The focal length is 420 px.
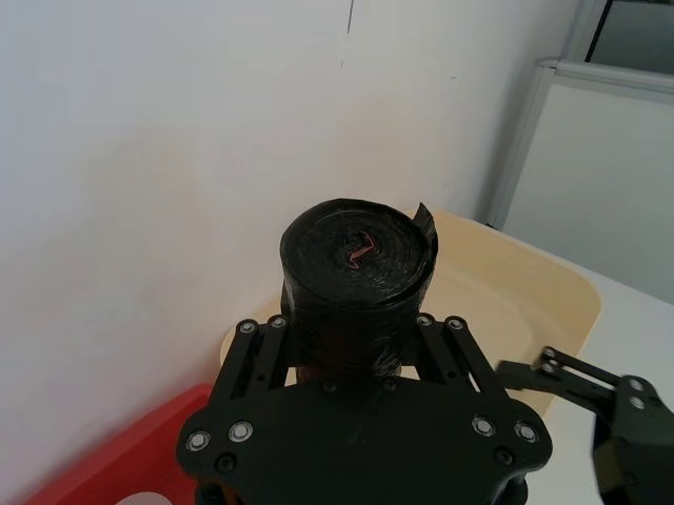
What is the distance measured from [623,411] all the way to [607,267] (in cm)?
88.3

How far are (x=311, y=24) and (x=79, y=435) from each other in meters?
0.35

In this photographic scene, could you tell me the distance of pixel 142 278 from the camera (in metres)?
0.28

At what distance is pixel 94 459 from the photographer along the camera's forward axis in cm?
28.8

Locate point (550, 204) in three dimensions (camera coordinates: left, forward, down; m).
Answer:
(-0.499, 0.960, -0.116)

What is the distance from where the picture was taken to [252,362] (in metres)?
0.15

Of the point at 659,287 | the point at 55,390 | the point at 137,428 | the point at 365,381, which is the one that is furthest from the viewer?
the point at 659,287

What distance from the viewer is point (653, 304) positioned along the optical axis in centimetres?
57.6

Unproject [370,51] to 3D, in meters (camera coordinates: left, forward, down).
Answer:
(-0.032, 0.391, -0.193)

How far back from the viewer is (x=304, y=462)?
0.321 feet

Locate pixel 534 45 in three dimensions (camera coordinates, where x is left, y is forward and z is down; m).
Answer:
(-0.407, 0.841, -0.428)

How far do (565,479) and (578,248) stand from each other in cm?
71.5

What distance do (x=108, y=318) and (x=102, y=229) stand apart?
0.212ft

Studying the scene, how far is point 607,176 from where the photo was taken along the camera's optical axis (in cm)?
86.9

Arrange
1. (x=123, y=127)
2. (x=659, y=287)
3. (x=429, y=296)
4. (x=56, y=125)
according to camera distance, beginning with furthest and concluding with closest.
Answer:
(x=659, y=287) → (x=429, y=296) → (x=123, y=127) → (x=56, y=125)

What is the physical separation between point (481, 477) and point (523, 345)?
0.43m

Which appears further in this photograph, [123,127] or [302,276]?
[123,127]

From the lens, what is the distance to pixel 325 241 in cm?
13.5

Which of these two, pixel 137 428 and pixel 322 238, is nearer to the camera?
pixel 322 238

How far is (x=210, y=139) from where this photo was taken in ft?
0.94

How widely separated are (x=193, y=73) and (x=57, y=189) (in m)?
0.10

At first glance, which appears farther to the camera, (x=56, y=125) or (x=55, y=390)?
(x=55, y=390)

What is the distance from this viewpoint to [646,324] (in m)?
0.54
